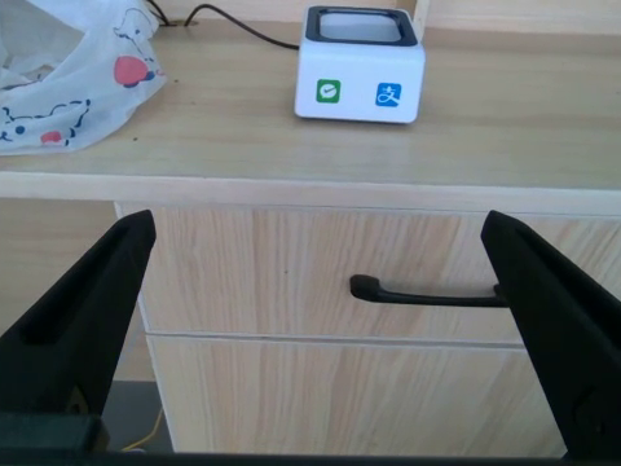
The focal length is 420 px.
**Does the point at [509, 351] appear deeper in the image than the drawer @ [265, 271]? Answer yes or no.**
Yes.

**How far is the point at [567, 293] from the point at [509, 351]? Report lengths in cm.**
28.0 cm.

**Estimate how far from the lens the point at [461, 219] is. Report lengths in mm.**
259 mm.

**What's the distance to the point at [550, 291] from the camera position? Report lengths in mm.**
99 mm.

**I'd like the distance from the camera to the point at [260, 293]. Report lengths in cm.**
29.6 cm.

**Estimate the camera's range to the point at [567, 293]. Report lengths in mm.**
99 mm.

